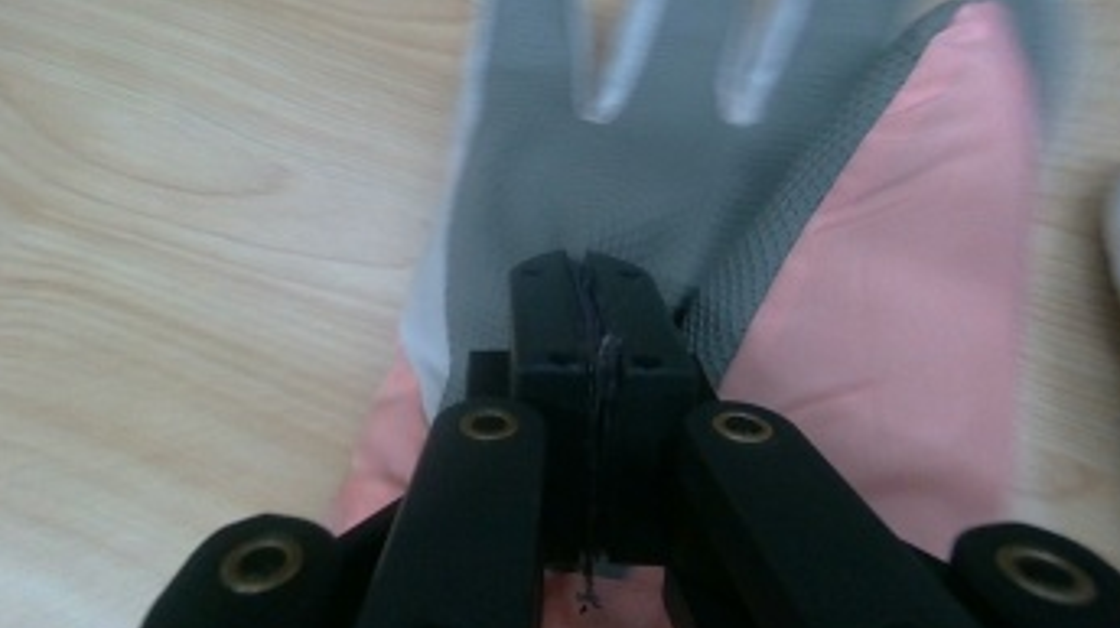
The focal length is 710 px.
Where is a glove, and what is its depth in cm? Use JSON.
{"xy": [857, 222], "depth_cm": 13.6}
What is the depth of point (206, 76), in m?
0.18
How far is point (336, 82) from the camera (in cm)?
17.6
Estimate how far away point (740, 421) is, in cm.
7.5
